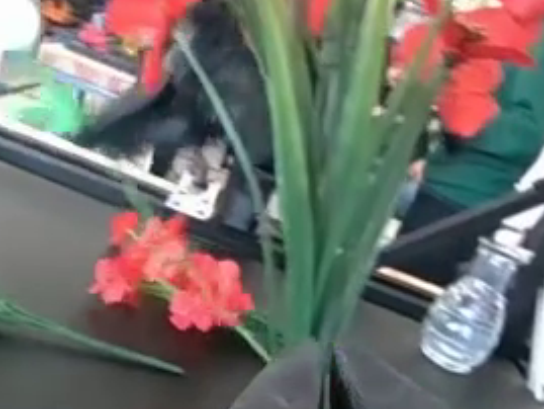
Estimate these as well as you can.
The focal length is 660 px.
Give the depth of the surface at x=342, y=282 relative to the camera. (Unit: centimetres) about 13 cm
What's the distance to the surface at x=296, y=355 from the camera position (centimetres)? about 9 cm
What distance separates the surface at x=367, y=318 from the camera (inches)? about 29 in
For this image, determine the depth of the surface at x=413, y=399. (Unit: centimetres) about 8 cm
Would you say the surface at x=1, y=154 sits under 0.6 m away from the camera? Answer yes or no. no
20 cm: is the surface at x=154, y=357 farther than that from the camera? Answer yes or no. yes
